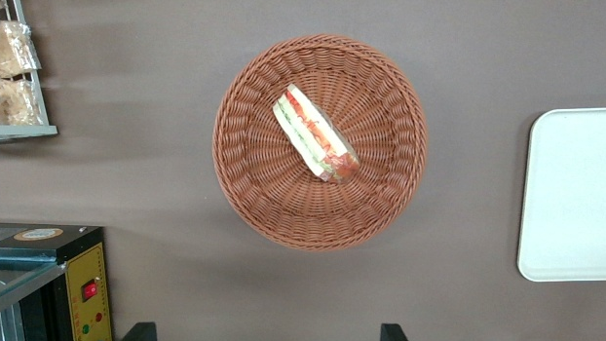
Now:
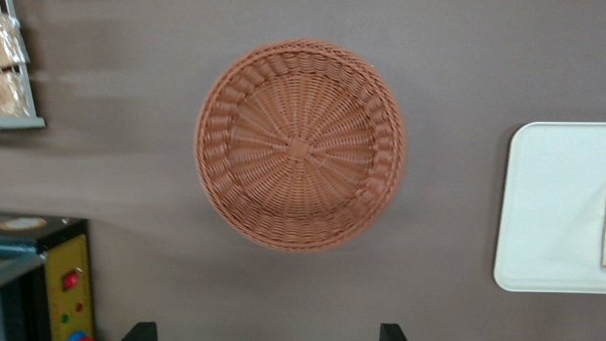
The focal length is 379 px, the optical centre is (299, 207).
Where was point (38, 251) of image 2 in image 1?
[59, 262]
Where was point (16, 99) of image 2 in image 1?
[28, 108]
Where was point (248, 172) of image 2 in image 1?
[267, 172]
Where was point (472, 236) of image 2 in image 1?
[494, 227]
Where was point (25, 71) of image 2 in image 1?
[37, 78]
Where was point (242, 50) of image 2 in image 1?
[256, 48]
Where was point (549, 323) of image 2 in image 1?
[576, 313]
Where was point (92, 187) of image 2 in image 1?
[107, 194]
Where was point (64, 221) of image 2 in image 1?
[81, 230]
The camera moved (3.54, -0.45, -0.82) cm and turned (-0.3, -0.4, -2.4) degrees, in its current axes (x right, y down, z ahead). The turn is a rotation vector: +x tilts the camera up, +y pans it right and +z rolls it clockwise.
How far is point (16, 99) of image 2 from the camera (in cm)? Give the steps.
In image 1: (28, 108)
Lens distortion: small
Without the rotation = (28, 108) rotated by (0.3, 0.4, 2.4) degrees = (36, 95)
Disparity in x = 36 - 16 = 20 px
Pixels from centre = 36 - 299 = -263 px
Depth = (focal length · move right - pixels from centre · move ahead) / disparity = (379 · 3.54 - (-263) · (-0.82)) / 20 = (1341.66 - 215.66) / 20 = 1126 / 20 = 56.3 cm
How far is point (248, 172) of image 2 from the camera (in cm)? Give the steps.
In image 1: (267, 172)
Lens distortion: small
Without the rotation = (267, 172) rotated by (0.3, 0.4, 2.4) degrees = (271, 169)
Disparity in x = 271 - 248 = 23 px
Pixels from centre = 271 - 299 = -28 px
Depth = (focal length · move right - pixels from centre · move ahead) / disparity = (379 · 3.54 - (-28) · (-0.82)) / 23 = (1341.66 - 22.96) / 23 = 1318.7 / 23 = 57.3 cm
